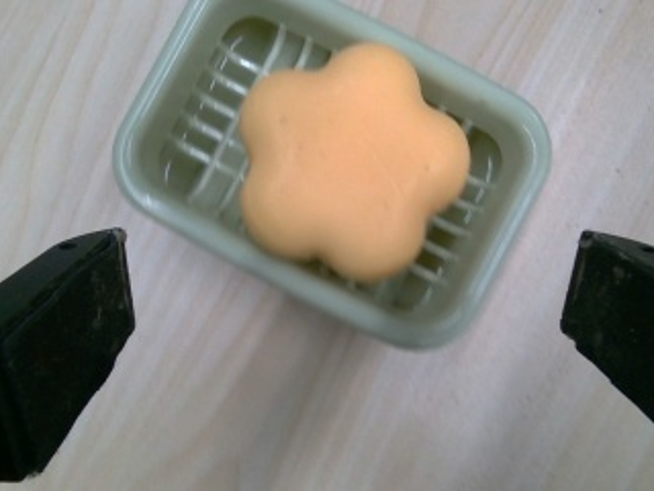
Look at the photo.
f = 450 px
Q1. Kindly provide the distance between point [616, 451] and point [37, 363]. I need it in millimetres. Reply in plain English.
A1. Around 189 mm.

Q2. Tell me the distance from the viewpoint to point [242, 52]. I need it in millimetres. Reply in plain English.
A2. That's 157 mm.

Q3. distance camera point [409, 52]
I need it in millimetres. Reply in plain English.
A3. Depth: 137 mm.

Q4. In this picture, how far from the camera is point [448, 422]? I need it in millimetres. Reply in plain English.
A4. Depth: 164 mm.

